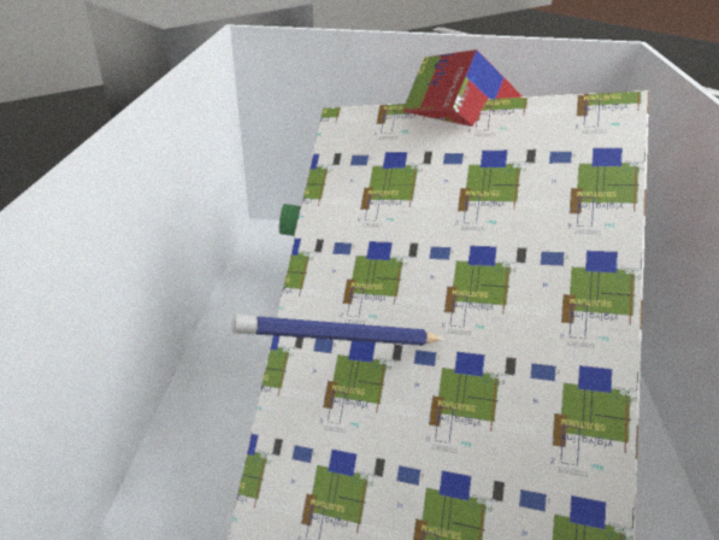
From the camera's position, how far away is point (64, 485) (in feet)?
1.03

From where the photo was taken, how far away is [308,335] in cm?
26.7

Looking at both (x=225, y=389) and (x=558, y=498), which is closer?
(x=558, y=498)

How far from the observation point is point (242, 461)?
40.4cm

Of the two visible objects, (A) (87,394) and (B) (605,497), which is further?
(A) (87,394)

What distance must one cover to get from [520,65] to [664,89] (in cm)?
13.2

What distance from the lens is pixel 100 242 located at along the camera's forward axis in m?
0.34

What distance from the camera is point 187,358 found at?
48.6cm

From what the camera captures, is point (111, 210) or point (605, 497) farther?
point (111, 210)

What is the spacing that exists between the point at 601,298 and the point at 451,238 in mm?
83

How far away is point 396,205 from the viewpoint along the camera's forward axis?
1.089 feet

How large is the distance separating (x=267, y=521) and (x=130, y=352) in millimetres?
161

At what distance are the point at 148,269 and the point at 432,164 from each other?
0.710 feet

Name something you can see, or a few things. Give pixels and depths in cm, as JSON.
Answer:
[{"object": "pencil", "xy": [330, 330], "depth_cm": 26.9}]

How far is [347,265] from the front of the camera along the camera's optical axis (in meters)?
0.33

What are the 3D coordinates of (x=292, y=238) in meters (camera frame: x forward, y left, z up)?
(0.647, 0.077, 0.036)

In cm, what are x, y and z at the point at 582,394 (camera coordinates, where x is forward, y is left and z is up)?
(26.6, -10.4, -5.8)

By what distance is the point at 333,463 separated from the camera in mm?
293
